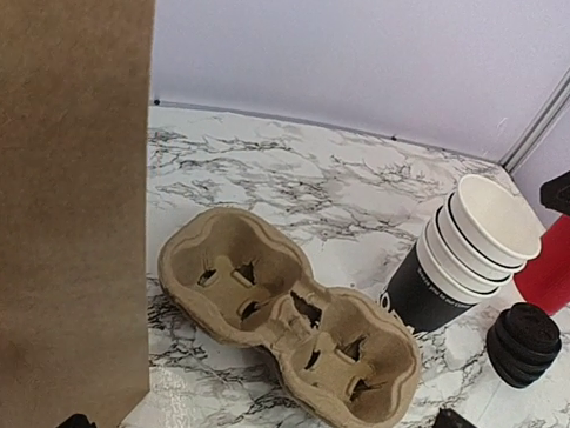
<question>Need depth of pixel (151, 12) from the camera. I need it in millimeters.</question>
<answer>61 millimeters</answer>
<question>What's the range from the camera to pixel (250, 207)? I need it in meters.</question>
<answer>0.430 meters</answer>
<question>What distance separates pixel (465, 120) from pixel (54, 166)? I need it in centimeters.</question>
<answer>76.8 centimeters</answer>
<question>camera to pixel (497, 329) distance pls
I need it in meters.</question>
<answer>0.397 meters</answer>
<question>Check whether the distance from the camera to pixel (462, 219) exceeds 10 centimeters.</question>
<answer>yes</answer>
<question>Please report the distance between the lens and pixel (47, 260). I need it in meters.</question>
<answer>0.103 meters</answer>
